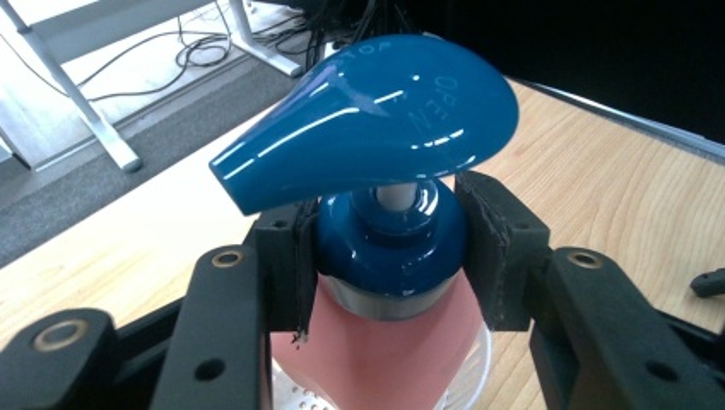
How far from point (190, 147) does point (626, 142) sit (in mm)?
1386

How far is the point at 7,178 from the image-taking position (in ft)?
4.382

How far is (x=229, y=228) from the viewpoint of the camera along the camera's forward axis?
13.83 inches

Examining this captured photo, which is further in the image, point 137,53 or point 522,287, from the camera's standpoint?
point 137,53

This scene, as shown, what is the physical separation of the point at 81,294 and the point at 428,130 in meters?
0.376

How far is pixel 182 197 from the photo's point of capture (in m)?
0.379

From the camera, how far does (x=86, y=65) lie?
180.9 centimetres

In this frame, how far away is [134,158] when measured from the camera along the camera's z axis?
134.2cm

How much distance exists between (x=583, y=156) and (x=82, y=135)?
68.11 inches

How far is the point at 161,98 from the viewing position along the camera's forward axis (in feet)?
5.257

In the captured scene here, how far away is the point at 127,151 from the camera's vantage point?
1.362 m

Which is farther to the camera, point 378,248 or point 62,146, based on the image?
point 62,146

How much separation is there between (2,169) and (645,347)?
190.4 centimetres

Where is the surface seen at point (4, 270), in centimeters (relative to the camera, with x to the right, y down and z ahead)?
(-32.6, 6.0, 33.6)

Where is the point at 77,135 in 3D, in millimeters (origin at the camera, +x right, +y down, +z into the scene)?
(-1129, -276, 1458)

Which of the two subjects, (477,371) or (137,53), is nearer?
(477,371)

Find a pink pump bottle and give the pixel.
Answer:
(377, 359)

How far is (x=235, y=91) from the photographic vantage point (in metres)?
1.604
